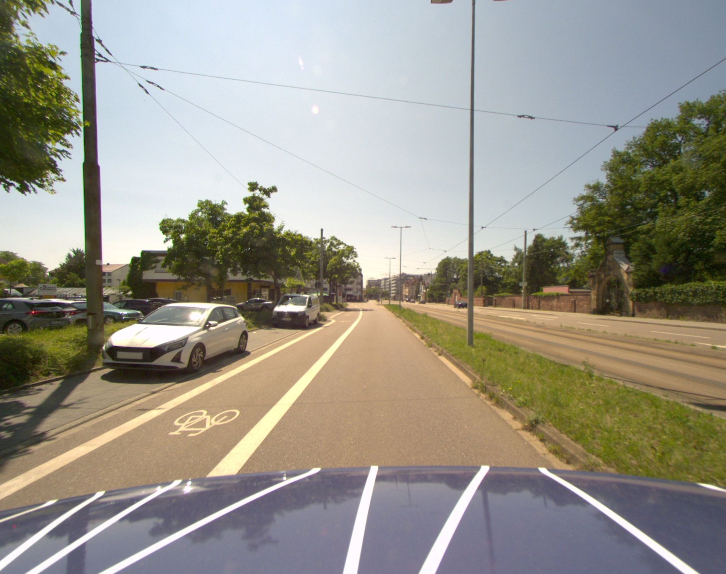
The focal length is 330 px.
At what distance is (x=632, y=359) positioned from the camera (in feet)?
28.2

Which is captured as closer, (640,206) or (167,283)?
(640,206)

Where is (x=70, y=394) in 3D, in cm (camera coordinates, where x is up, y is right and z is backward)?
(-189, -512, -586)

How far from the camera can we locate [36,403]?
211 inches

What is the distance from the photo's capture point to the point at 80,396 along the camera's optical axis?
5.75m

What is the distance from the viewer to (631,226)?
29.1 m

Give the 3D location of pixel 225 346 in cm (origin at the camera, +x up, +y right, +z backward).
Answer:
(-155, -356, -859)

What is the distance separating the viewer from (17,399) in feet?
18.0

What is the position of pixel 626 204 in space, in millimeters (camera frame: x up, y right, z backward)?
(7281, 23493, -28701)

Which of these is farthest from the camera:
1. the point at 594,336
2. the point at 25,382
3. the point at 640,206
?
the point at 640,206

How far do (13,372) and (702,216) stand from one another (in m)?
32.2

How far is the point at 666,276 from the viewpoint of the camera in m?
22.7

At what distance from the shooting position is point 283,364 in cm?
875

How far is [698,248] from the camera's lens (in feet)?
68.0

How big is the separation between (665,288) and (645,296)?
1917mm

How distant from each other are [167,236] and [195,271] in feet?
11.1

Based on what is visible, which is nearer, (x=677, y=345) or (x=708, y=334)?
(x=677, y=345)

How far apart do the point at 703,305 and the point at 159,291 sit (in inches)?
2018

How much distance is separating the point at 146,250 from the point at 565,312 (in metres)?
46.0

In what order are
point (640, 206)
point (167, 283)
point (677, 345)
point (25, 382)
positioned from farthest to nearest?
point (167, 283) > point (640, 206) > point (677, 345) > point (25, 382)

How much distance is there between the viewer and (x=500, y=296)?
52.7 metres

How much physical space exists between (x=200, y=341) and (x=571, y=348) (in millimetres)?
10937

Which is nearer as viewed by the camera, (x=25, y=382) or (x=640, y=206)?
(x=25, y=382)
